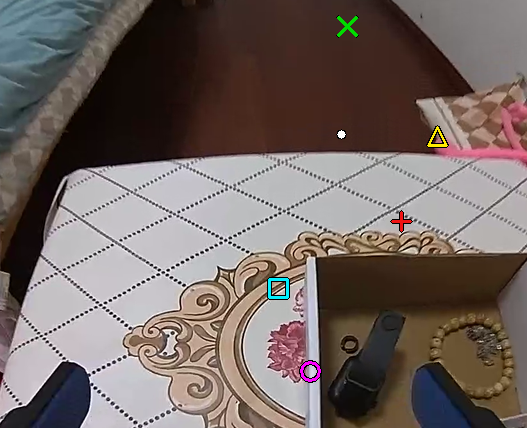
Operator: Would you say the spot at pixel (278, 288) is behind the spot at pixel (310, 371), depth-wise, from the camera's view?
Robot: Yes.
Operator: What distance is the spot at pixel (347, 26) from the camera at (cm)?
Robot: That's 176.7 centimetres.
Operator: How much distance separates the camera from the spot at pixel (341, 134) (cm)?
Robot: About 119.3 centimetres from the camera.
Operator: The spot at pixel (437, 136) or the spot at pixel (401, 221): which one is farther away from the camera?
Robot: I think the spot at pixel (437, 136).
